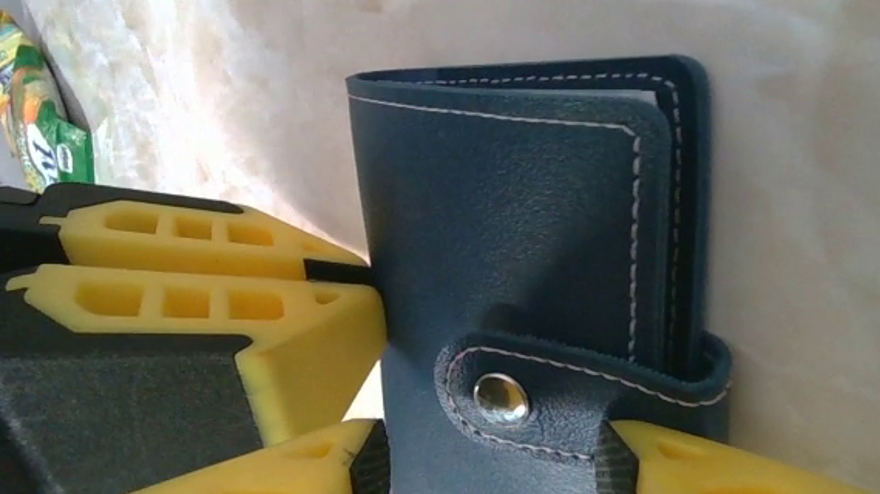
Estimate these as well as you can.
(1) distance from fingertips to the shiny metal snap in centimetres?
Solution: 1.0 centimeters
